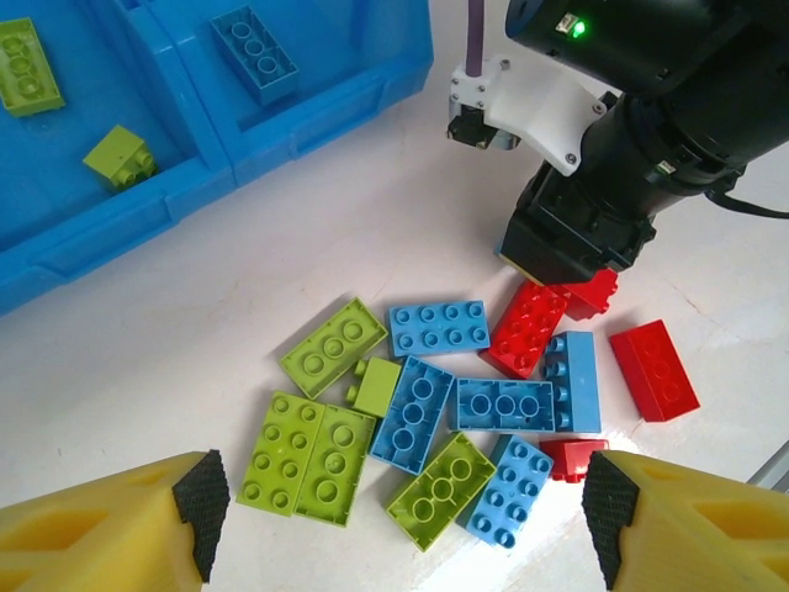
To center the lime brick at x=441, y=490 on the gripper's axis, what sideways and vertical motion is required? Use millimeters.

25 mm to the right and 154 mm down

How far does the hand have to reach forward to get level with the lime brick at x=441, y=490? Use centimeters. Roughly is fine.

around 14 cm

